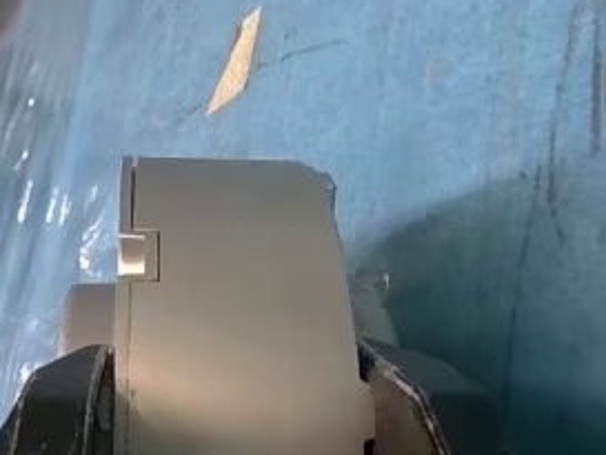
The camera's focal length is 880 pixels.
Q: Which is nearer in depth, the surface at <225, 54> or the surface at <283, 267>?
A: the surface at <283, 267>
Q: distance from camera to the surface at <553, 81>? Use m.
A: 0.135 metres
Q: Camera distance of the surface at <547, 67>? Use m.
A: 0.137 metres
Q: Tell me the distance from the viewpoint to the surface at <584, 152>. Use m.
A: 0.126 metres
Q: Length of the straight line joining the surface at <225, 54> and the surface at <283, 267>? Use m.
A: 0.173 metres
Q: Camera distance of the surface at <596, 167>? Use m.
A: 0.123 metres
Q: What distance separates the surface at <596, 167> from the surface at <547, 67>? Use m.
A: 0.021 metres
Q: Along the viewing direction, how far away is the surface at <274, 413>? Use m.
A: 0.087 metres
